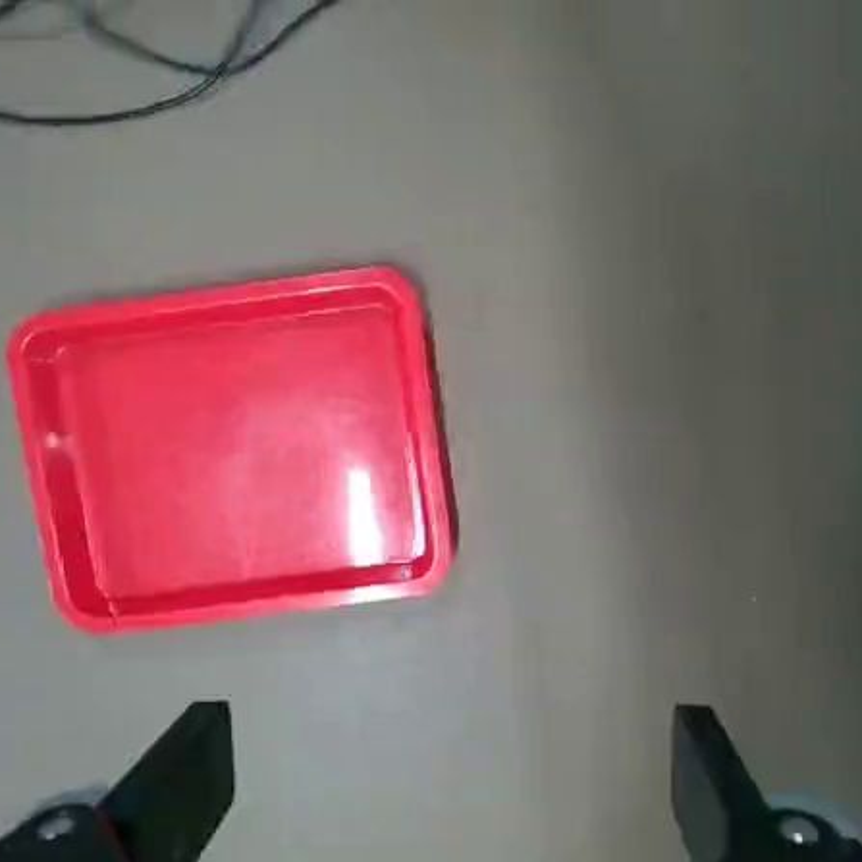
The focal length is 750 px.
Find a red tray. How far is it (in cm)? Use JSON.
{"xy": [234, 444], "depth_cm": 61.8}
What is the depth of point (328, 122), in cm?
59.3
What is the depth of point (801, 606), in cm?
63.0
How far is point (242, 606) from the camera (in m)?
0.615
